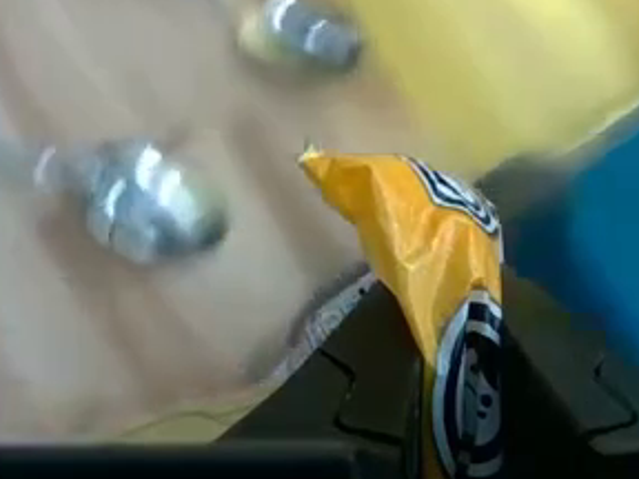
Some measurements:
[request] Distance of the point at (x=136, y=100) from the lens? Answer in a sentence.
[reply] The distance from the camera to the point at (x=136, y=100) is 301 mm.
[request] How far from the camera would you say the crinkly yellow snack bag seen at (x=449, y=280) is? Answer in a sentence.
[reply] In camera coordinates, the crinkly yellow snack bag seen at (x=449, y=280) has a depth of 85 mm.
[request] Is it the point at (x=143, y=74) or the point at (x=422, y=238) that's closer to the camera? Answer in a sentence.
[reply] Of the point at (x=143, y=74) and the point at (x=422, y=238), the shallower in depth is the point at (x=422, y=238).
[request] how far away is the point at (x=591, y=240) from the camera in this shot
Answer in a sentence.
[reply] The point at (x=591, y=240) is at a depth of 282 mm.
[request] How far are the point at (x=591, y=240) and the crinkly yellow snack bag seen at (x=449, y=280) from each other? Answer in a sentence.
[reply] The point at (x=591, y=240) and the crinkly yellow snack bag seen at (x=449, y=280) sit about 218 mm from each other.
